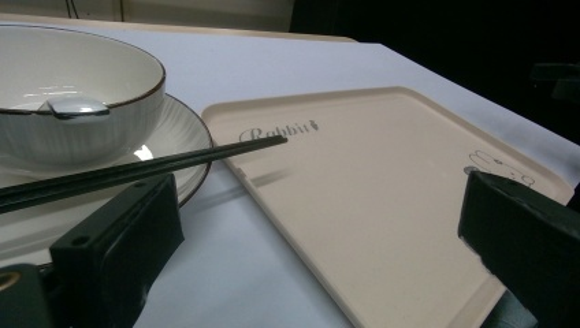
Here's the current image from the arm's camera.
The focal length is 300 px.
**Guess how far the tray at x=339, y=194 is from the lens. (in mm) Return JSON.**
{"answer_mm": 248}

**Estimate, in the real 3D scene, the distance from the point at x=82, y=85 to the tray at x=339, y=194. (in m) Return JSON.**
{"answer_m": 0.206}

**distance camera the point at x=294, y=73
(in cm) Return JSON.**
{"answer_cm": 44.1}

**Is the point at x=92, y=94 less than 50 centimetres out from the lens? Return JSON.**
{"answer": true}

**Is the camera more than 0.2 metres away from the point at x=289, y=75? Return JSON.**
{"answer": true}

